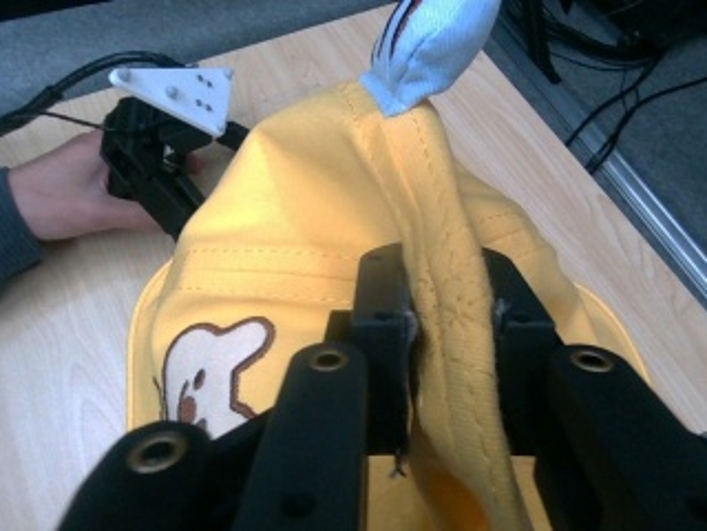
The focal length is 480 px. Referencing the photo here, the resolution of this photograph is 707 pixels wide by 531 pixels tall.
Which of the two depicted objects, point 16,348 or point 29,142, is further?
point 29,142

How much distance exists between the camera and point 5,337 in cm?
36.5

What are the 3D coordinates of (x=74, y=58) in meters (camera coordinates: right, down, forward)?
(-0.635, -0.471, 1.128)

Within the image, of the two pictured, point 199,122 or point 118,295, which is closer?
point 199,122

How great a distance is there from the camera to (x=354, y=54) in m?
0.507

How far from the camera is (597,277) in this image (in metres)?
0.409

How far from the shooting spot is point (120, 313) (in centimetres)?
37.6

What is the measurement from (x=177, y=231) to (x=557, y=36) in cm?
139.7

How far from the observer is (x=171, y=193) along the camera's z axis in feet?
1.111

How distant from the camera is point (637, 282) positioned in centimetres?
40.8

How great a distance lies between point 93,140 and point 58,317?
13.5 centimetres

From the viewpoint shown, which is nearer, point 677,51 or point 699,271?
point 699,271

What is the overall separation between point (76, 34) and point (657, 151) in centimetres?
148.5

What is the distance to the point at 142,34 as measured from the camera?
1171mm

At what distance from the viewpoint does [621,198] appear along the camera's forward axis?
1.160m

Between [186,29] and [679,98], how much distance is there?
1.354 meters

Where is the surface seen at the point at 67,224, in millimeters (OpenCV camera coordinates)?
(-202, -29, 352)
